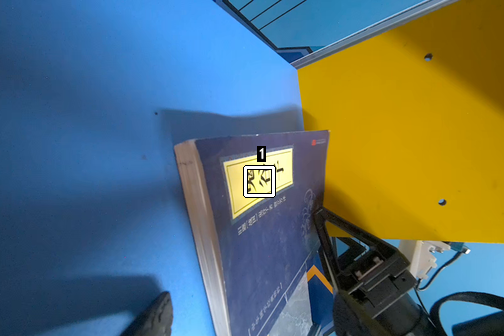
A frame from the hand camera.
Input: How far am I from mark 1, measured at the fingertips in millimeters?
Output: 63 mm.
